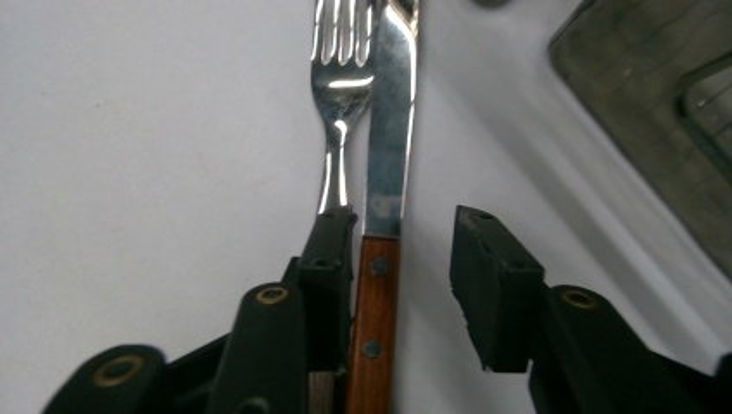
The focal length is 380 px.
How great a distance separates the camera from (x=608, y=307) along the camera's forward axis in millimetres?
65

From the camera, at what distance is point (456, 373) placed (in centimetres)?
12.7

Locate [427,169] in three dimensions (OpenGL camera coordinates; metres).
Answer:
(0.022, 0.013, -0.133)

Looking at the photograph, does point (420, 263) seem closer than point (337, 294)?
No

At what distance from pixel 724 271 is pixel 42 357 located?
0.240 metres

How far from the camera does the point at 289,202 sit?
0.135 meters

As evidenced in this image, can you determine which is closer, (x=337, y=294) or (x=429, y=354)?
(x=337, y=294)

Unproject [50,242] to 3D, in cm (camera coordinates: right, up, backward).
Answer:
(-11.9, -1.3, -14.1)

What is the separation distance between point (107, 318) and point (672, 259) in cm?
20.0

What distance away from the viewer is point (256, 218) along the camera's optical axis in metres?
0.136

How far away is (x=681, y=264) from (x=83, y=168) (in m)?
0.217

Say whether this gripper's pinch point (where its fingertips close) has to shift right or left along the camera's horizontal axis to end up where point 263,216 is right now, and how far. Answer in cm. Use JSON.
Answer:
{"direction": "left", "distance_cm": 4.6}

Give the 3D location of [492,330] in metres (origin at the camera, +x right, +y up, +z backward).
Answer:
(0.025, -0.024, -0.074)

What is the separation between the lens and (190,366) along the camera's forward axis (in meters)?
0.062

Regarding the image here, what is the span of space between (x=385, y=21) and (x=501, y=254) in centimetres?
9.8

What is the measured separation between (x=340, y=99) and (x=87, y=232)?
10.7 centimetres

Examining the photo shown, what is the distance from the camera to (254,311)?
0.210ft

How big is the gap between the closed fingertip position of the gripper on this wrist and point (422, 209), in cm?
2.4

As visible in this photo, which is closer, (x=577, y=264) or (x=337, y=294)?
(x=337, y=294)

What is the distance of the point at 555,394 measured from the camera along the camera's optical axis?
63 millimetres

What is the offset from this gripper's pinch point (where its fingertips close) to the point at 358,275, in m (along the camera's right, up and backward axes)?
(-0.011, -0.017, -0.015)

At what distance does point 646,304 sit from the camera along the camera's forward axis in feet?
0.412

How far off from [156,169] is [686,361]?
19.5 centimetres

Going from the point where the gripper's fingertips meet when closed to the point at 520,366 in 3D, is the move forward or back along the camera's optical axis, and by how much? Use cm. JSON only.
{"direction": "back", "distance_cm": 3.7}

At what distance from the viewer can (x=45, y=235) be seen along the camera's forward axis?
0.141 m
